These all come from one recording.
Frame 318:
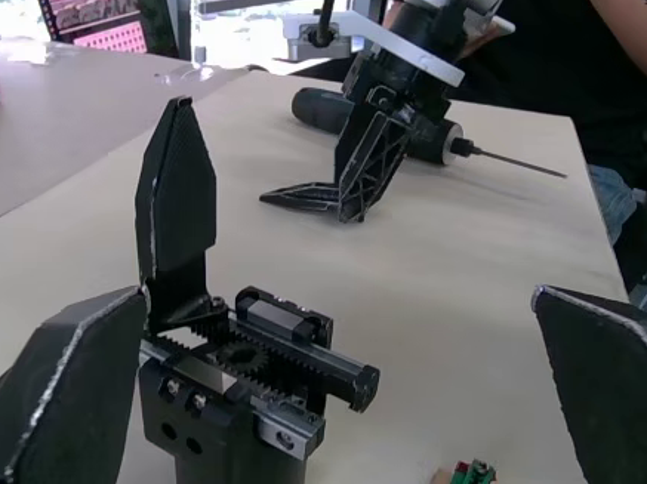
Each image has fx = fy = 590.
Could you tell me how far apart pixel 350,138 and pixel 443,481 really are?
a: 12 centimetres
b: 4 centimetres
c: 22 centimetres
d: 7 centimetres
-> c: 22 centimetres
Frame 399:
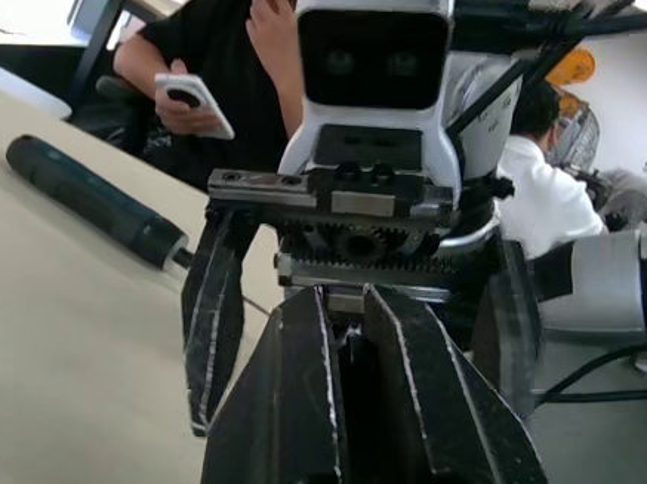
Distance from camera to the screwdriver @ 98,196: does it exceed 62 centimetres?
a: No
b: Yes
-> a: No
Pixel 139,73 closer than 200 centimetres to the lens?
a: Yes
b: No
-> a: Yes
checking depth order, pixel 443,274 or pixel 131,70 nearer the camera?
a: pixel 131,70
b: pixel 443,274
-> b: pixel 443,274
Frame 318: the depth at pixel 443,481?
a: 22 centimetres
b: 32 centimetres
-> a: 22 centimetres
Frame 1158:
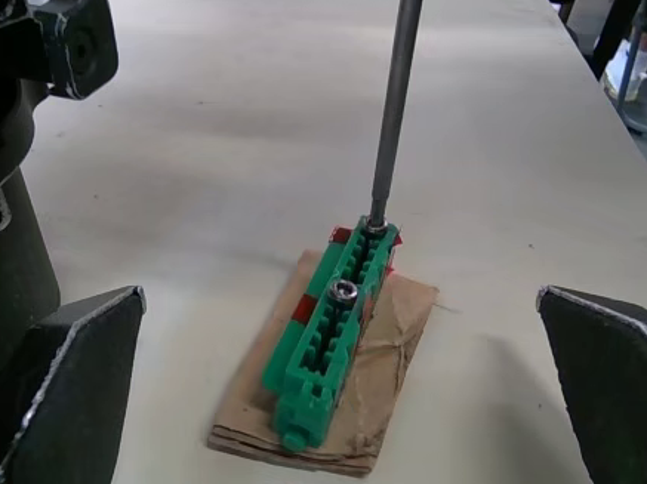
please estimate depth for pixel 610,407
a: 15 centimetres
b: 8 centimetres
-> b: 8 centimetres
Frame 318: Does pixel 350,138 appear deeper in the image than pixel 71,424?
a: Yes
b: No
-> a: Yes
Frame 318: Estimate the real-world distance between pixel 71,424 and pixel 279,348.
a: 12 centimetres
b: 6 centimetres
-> a: 12 centimetres
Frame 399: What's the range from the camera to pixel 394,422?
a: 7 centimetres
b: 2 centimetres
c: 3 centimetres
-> a: 7 centimetres
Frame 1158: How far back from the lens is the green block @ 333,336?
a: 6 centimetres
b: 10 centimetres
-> b: 10 centimetres
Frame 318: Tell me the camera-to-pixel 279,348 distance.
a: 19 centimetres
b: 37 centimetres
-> a: 19 centimetres
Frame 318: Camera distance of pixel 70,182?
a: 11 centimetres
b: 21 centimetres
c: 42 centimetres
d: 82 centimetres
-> c: 42 centimetres
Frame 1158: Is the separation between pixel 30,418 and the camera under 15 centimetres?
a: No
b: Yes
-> b: Yes
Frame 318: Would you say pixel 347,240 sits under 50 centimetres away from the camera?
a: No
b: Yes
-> b: Yes
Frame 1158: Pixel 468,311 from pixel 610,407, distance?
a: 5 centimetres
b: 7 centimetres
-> a: 5 centimetres
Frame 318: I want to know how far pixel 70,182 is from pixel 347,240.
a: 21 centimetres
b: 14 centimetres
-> a: 21 centimetres
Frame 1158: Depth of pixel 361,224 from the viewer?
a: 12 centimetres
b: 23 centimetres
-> a: 12 centimetres
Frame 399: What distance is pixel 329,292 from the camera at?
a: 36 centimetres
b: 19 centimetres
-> b: 19 centimetres
